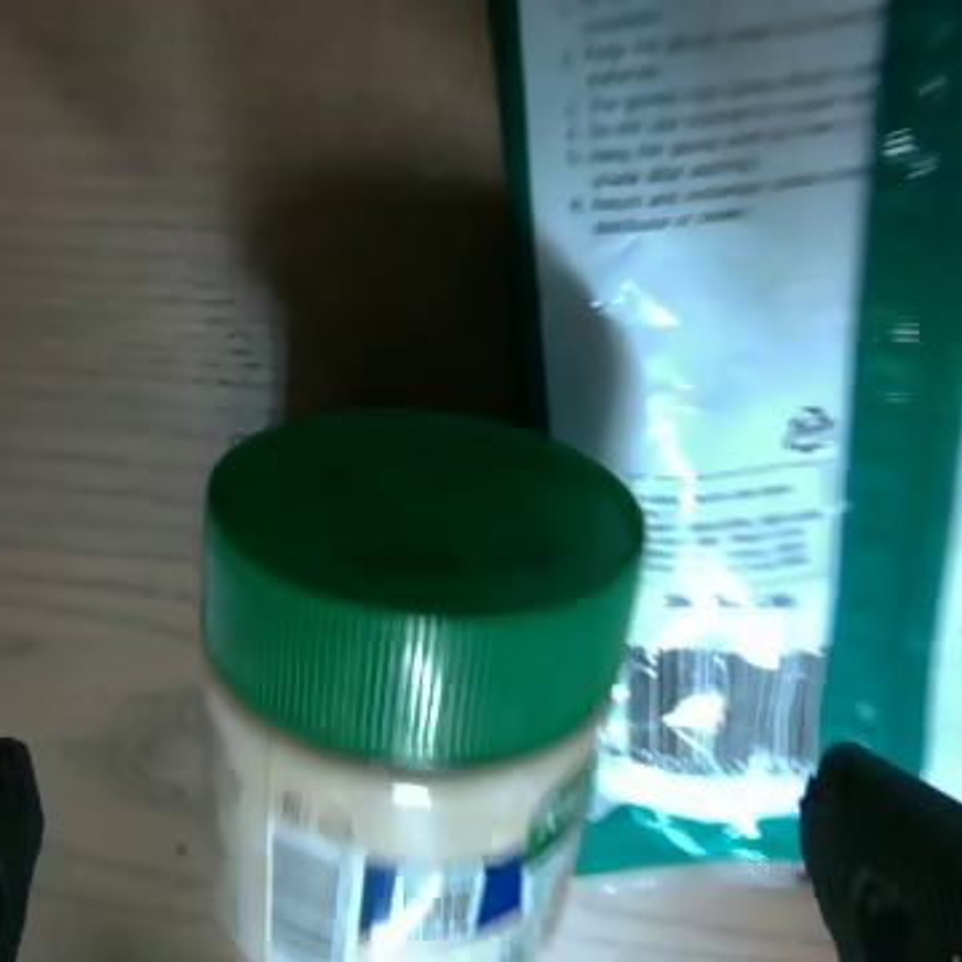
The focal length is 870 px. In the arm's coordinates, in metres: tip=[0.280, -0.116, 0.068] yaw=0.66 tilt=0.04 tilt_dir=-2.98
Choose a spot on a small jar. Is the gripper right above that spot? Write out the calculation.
Small jar: pixel (404, 722)
Spot straight below the gripper: (409, 706)
Gap right in the image ≈ 0.000 m
Gap up in the image ≈ -0.003 m
Image right, in the arm's axes = (cos(yaw), sin(yaw)) = (cos(0.66), sin(0.66)) = (0.790, 0.613)
Image up, in the arm's axes = (-sin(yaw), cos(yaw)) = (-0.613, 0.790)
Move = gap right × image right + gap up × image up = 0.000 × (0.790, 0.613) + (-0.003) × (-0.613, 0.790) = (0.002, -0.002) m
Goal = tip + move = (0.280, -0.116) + (0.002, -0.002) = (0.282, -0.118) m
Distance to move = √(0.002² + (-0.002)²) = 0.003 m
Lined up (within 0.02 m)? 0.003 < 0.02, so yes
